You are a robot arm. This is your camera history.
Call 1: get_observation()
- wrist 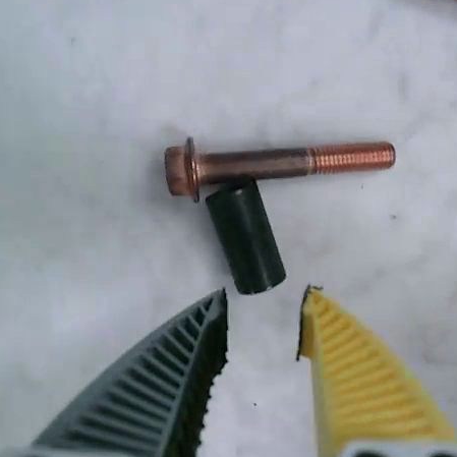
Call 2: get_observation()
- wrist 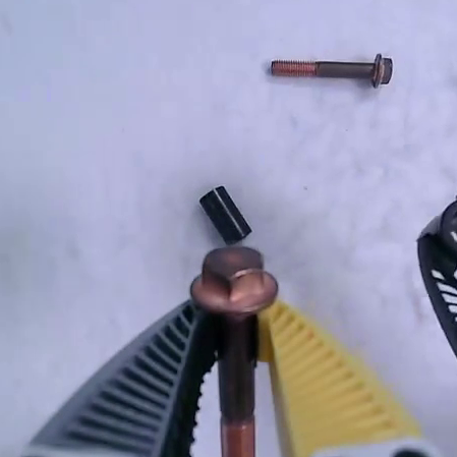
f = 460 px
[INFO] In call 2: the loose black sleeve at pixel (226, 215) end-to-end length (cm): 3.5
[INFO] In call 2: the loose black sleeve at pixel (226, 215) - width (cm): 1.7
